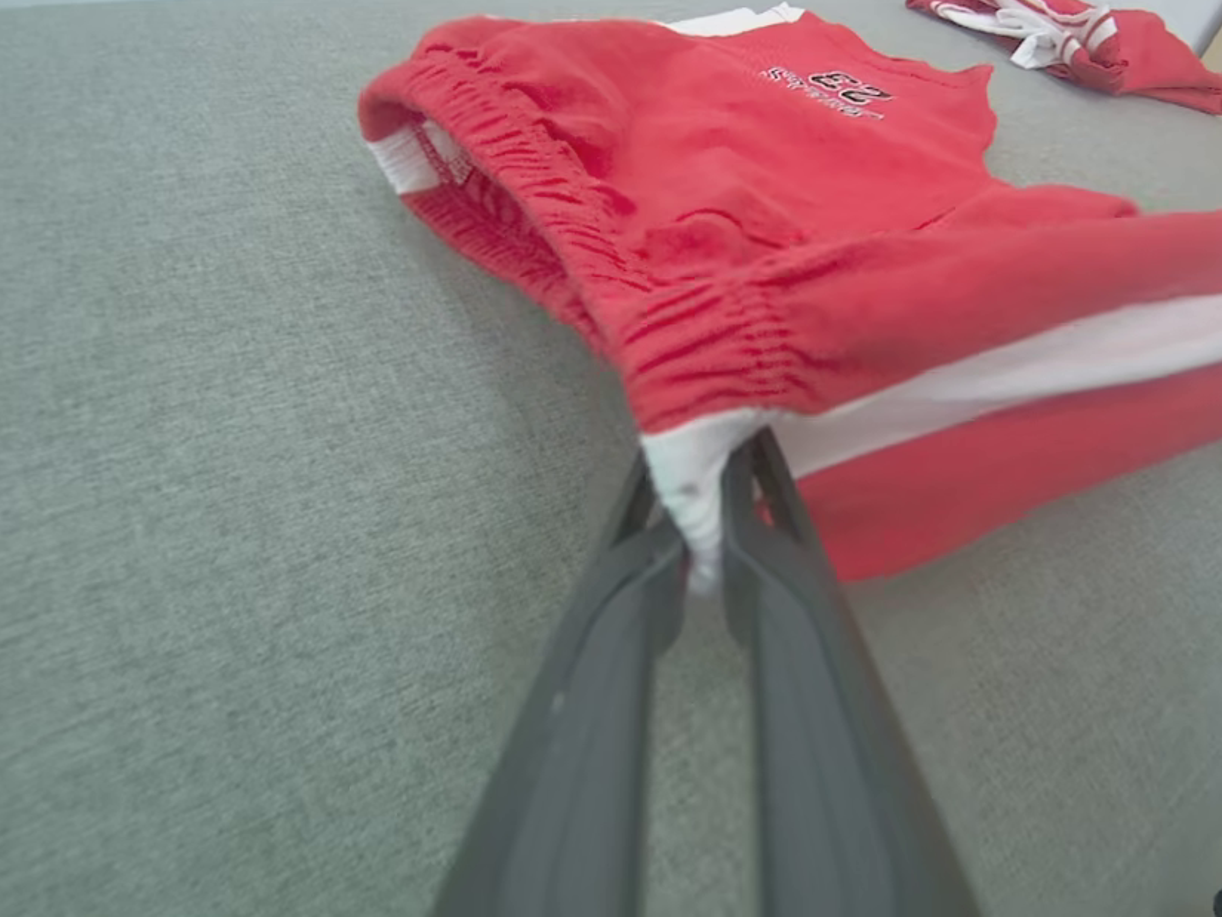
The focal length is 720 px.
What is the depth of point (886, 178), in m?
0.287
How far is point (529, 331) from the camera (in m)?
0.202
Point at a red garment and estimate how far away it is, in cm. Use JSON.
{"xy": [1105, 48], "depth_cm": 42.7}
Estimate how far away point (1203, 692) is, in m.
0.194
